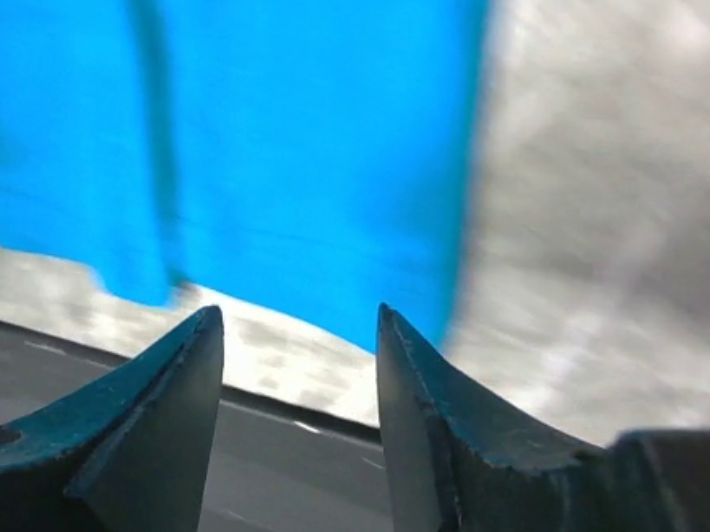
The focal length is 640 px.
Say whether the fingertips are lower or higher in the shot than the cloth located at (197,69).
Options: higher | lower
lower
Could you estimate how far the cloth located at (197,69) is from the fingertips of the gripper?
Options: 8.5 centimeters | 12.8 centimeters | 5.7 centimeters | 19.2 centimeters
8.5 centimeters
